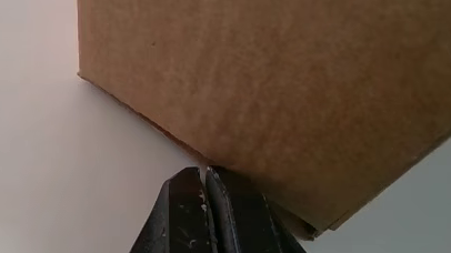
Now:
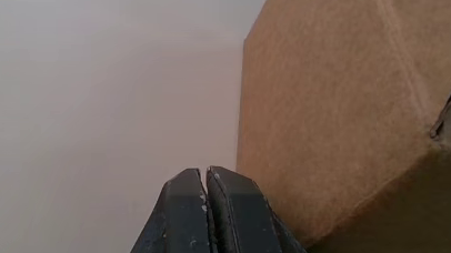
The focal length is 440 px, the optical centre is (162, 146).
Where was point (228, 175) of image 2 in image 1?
on the gripper
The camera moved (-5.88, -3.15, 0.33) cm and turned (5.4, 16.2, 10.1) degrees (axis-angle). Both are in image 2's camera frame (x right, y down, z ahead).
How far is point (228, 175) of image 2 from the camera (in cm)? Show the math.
Same point in image 1: it moves with the camera, so can't triangulate
Depth by eye ≈ 8.1 cm
